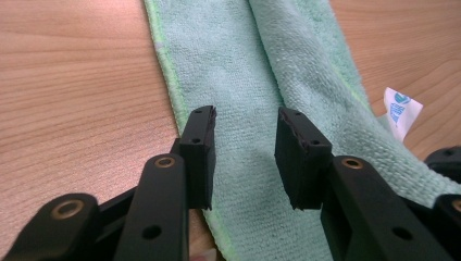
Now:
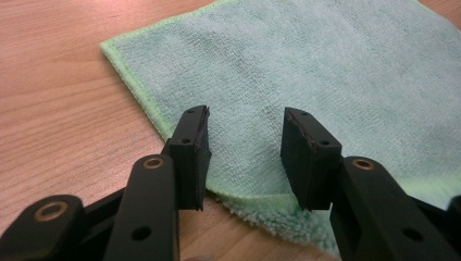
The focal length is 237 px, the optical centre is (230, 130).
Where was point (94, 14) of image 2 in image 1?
out of view
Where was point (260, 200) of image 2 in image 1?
hidden
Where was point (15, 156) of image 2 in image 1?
[104, 84]
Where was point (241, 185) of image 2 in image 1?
hidden
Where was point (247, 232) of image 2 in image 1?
hidden
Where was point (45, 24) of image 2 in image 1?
out of view
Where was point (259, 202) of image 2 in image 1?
hidden
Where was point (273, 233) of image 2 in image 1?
hidden
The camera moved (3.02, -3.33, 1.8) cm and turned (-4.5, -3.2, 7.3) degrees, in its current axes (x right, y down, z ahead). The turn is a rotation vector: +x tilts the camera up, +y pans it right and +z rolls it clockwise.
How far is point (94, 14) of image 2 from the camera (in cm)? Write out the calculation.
Same point in image 1: out of view, so can't triangulate
Depth by eye: about 13.1 cm
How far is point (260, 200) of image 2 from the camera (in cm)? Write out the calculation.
Same point in image 1: hidden, so can't triangulate
Depth by eye: about 9.2 cm
